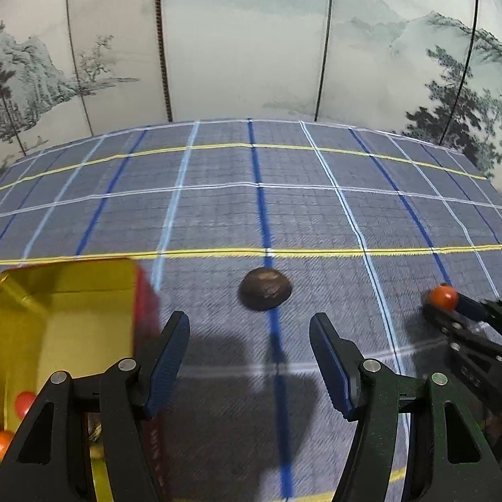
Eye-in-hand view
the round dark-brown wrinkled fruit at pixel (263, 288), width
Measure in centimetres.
4.4 cm.
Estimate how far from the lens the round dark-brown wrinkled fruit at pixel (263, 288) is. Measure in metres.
0.189 m.
